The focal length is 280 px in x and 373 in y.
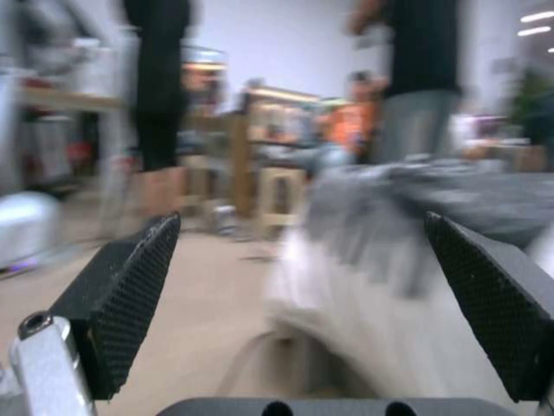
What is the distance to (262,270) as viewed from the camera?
1.075 m

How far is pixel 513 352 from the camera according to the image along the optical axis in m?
0.077

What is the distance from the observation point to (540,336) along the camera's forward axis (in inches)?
2.79

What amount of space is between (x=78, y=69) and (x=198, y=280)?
229.1cm

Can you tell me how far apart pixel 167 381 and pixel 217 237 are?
645 millimetres

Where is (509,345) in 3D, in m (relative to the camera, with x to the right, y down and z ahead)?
(0.064, 0.029, 0.078)

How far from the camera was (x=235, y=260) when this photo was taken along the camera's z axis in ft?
3.581

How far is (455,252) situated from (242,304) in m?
0.829

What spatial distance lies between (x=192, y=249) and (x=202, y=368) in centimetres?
51.1

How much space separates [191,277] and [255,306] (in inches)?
9.73

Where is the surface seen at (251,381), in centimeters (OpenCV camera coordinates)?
(-6.3, 30.5, 65.8)

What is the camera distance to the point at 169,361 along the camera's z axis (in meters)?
0.666

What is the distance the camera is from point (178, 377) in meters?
0.638

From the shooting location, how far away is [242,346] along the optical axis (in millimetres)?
740

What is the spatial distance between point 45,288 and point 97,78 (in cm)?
213.5

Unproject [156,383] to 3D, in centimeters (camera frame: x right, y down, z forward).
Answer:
(-26.9, 28.8, 61.4)

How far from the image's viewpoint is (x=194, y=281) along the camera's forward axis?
0.950 metres

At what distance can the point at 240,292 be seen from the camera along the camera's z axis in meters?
0.928
